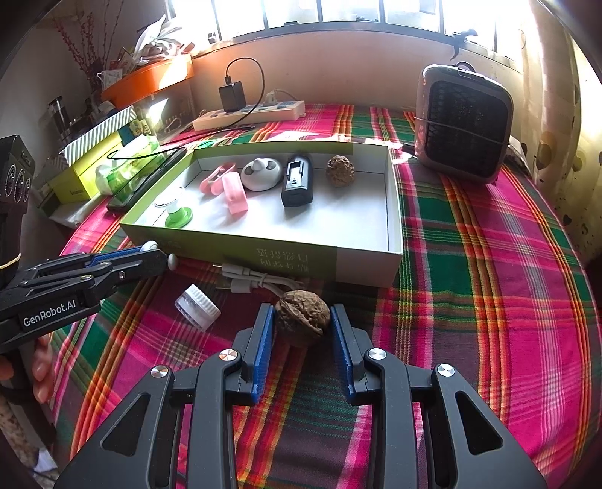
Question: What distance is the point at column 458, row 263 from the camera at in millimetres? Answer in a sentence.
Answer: Measured from the camera, the point at column 458, row 263 is 149 mm away.

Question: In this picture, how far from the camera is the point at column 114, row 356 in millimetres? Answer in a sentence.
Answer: The point at column 114, row 356 lies at roughly 126 mm from the camera.

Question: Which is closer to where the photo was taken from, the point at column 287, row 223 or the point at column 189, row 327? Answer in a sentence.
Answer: Between the point at column 287, row 223 and the point at column 189, row 327, the lens is nearest to the point at column 189, row 327.

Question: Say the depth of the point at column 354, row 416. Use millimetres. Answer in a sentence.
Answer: The point at column 354, row 416 has a depth from the camera of 98 mm.

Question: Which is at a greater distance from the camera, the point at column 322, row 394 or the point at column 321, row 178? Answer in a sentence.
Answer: Between the point at column 322, row 394 and the point at column 321, row 178, the one lying at greater depth is the point at column 321, row 178.

